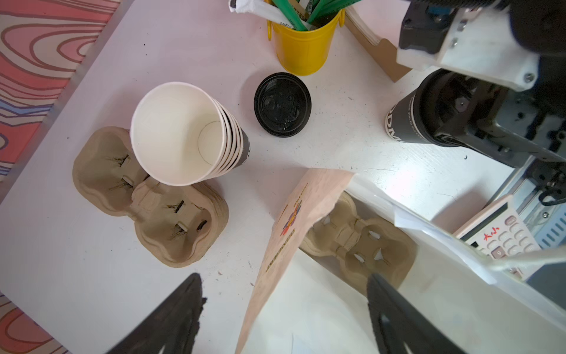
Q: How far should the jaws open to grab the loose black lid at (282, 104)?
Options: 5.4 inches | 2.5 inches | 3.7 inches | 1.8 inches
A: 3.7 inches
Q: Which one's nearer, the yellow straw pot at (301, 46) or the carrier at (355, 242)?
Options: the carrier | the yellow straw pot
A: the yellow straw pot
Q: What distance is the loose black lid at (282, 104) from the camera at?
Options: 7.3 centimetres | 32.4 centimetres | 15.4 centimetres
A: 32.4 centimetres
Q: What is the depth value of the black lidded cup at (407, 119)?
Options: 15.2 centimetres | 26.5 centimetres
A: 26.5 centimetres
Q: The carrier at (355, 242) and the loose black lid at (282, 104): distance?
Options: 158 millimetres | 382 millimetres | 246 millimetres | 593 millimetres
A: 246 millimetres
